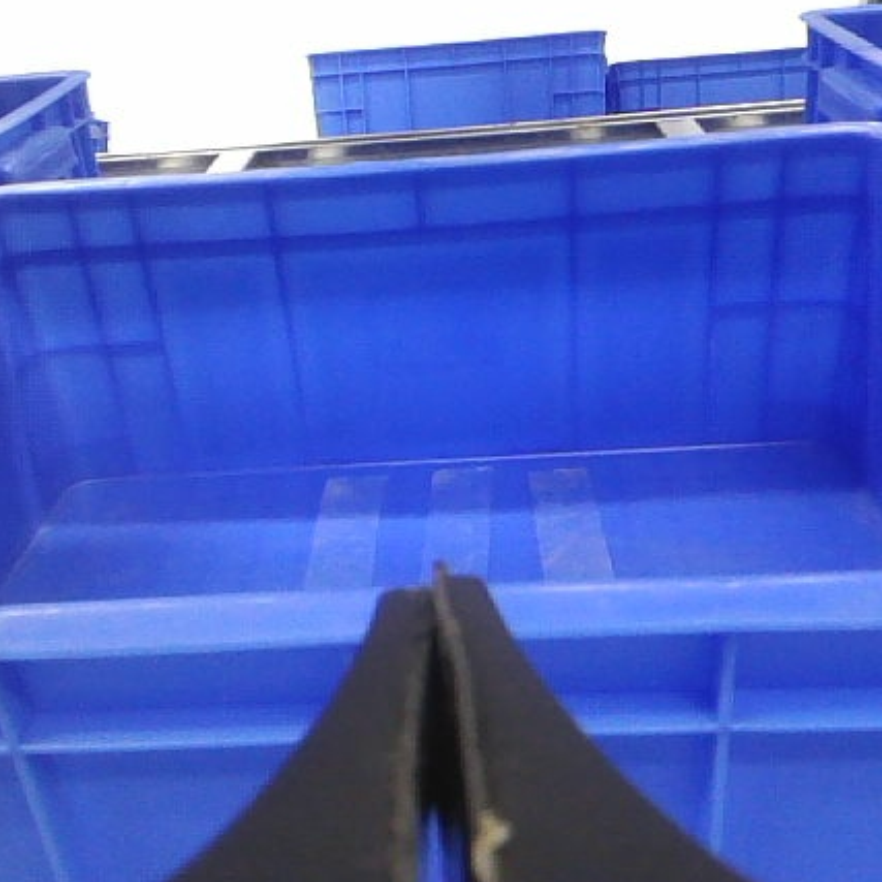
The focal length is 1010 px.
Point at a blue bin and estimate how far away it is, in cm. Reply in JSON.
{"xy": [519, 79], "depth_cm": 150.1}
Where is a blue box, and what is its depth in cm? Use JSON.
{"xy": [759, 75], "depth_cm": 182.4}
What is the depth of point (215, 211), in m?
0.475
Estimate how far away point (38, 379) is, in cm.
50.8
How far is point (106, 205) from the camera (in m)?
0.475
